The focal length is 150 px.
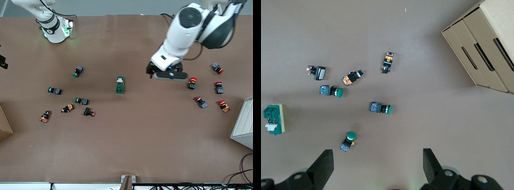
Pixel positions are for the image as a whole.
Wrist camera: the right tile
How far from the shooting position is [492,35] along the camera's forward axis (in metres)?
0.322

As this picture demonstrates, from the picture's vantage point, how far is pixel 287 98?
0.609m

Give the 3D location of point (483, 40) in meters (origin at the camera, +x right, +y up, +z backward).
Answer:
(0.225, 0.131, -0.359)

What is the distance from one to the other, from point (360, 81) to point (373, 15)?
238mm

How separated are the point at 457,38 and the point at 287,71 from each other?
0.617 metres

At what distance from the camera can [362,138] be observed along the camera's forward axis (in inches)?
25.02

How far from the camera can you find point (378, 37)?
0.553 meters

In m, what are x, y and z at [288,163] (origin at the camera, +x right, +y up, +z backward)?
(-0.444, -0.303, -0.672)

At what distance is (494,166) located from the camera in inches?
25.31

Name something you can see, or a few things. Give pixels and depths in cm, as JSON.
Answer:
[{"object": "switch", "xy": [273, 118], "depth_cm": 58.5}]

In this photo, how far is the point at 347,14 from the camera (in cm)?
54.1

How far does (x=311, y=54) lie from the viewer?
0.572 metres

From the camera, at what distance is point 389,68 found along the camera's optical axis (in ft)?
1.816

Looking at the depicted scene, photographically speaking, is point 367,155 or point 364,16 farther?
point 367,155

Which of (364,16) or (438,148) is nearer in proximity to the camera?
(364,16)

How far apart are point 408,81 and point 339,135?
0.361m

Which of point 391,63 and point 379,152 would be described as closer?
point 391,63

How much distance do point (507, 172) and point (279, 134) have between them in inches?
38.75
